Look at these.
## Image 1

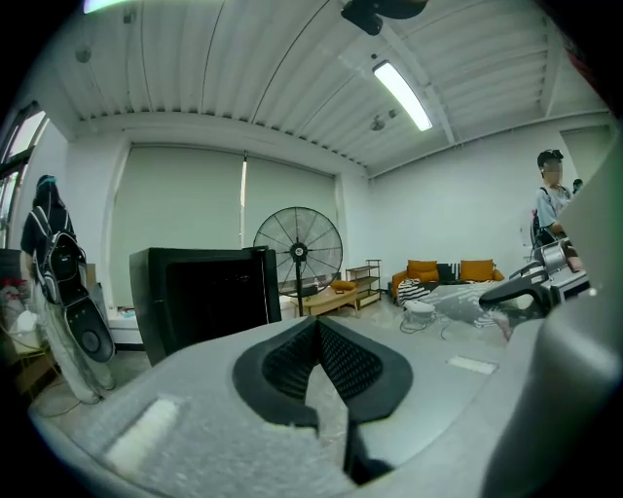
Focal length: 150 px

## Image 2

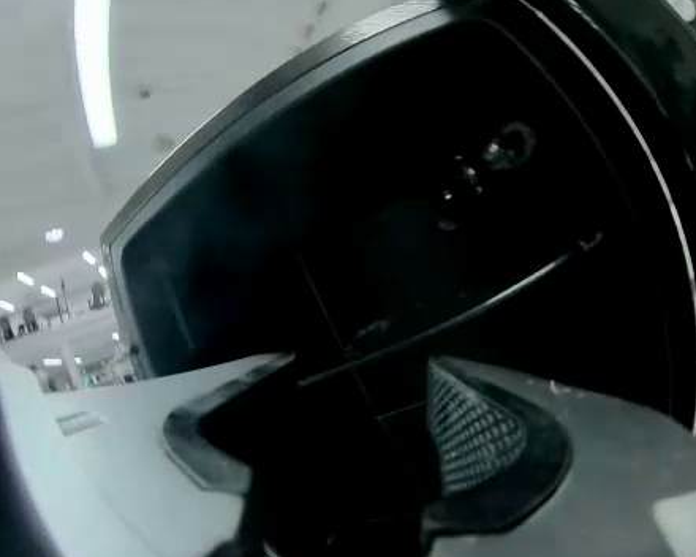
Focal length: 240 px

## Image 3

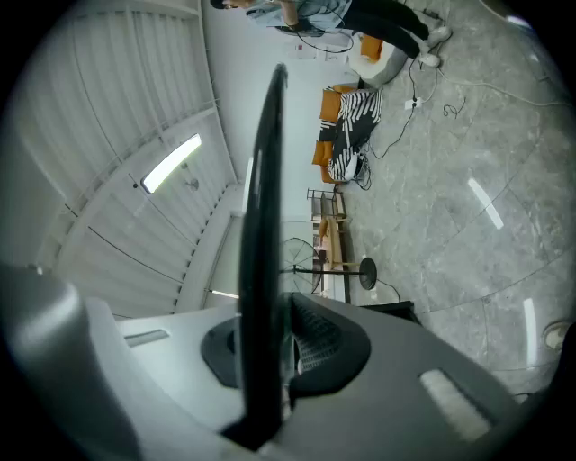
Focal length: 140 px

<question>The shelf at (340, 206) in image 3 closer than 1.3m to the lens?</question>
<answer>no</answer>
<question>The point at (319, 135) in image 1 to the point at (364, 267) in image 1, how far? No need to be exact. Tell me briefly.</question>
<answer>Roughly 2.5m.</answer>
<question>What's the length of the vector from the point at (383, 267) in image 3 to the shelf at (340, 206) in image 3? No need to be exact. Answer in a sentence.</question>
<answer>It's about 1.7m.</answer>
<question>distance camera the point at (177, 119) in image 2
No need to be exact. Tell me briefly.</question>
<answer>1.6m or so.</answer>
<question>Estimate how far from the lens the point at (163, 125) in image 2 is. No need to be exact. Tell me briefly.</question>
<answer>Close to 1.6m.</answer>
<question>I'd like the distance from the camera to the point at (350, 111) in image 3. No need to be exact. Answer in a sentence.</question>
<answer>The camera is 1.5m from the point at (350, 111) in image 3.</answer>
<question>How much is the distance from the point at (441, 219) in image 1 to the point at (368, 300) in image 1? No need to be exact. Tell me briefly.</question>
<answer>2.0m or so.</answer>
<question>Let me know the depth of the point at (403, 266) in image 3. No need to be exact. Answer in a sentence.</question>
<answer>It's roughly 1.0m from the lens.</answer>
